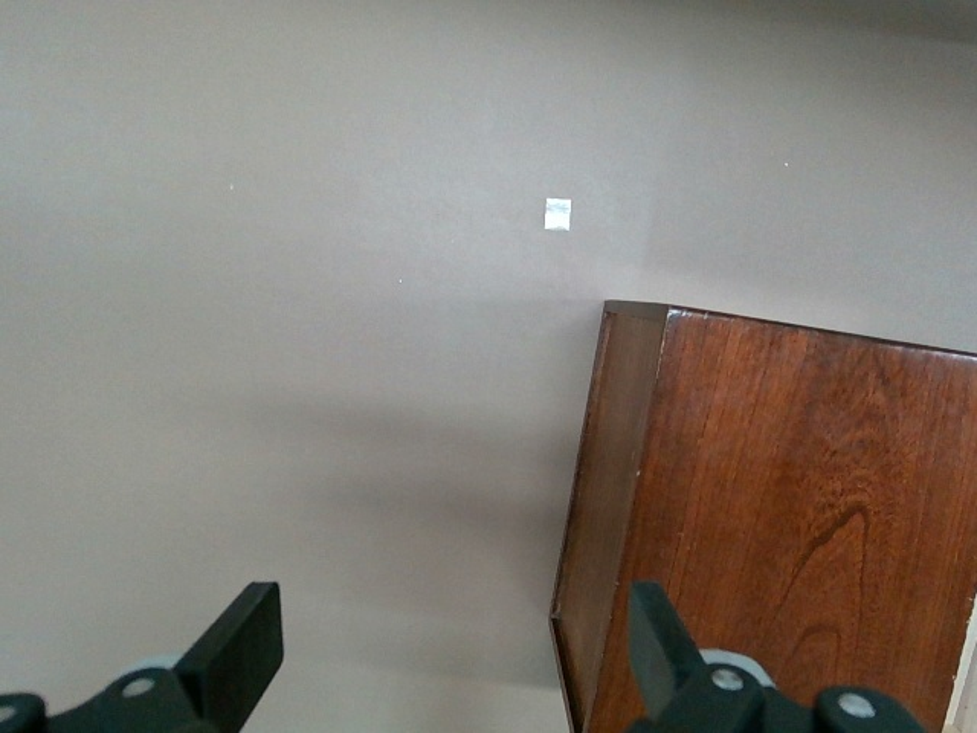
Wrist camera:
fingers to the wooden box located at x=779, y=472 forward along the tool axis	231 millimetres
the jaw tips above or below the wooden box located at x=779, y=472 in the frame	Below
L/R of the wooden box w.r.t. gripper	Right
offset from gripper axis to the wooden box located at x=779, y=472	Right 202 millimetres, down 25 millimetres
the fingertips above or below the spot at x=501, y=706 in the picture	Above
